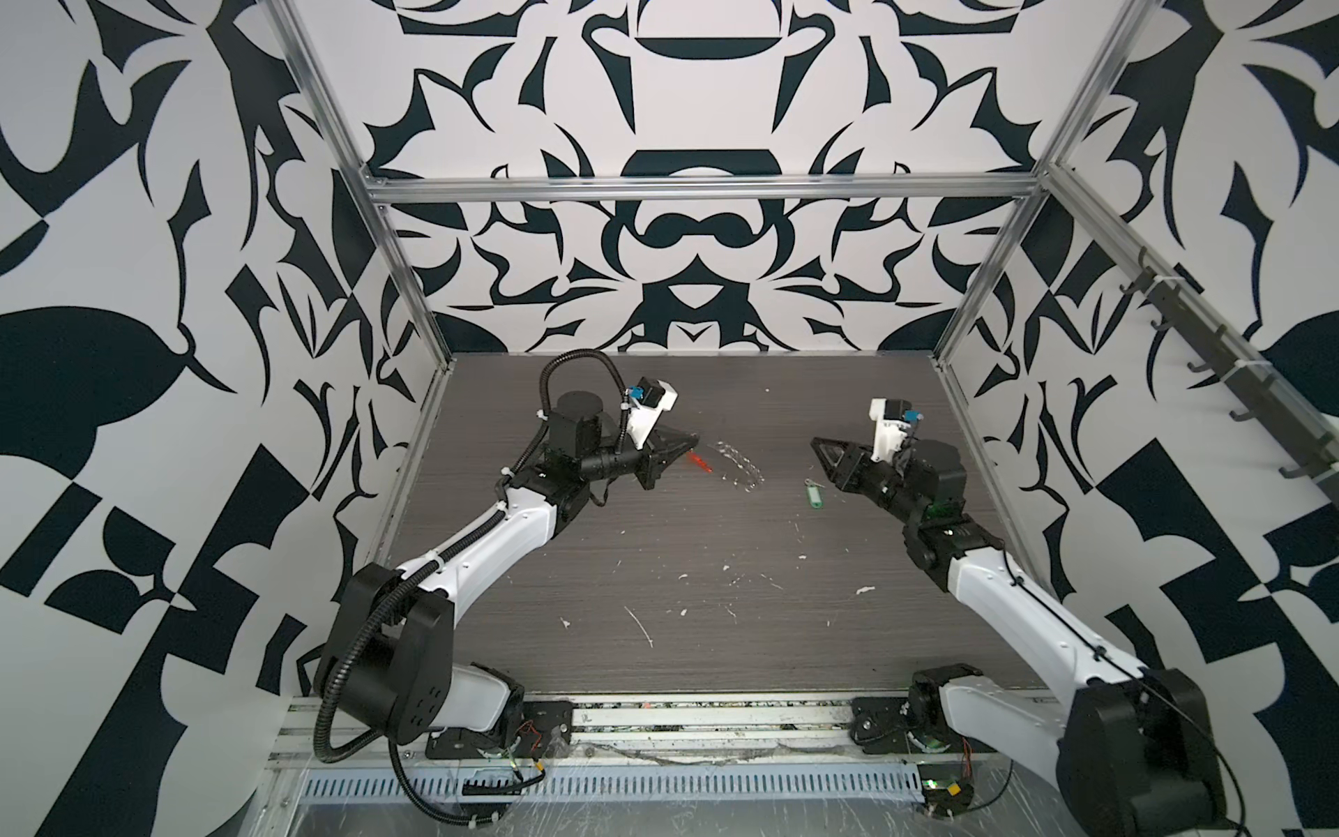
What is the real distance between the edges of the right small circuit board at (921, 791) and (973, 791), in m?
0.07
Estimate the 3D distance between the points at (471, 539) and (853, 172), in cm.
88.7
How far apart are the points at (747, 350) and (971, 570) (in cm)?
79.5
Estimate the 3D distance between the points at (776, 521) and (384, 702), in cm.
69.4
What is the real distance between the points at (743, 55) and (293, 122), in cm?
69.4
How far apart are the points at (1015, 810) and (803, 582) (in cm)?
38.6
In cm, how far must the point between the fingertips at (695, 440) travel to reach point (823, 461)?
19.3
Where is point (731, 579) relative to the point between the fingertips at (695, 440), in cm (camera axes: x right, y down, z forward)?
6.7, 24.4, 11.0
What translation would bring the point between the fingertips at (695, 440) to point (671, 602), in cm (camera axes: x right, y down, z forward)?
-3.6, 27.3, 8.7
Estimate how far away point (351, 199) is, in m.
0.95
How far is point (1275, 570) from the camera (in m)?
0.59
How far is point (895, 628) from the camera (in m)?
0.85
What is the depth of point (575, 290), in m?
1.15
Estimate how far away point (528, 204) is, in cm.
100.0
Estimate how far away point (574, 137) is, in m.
0.90
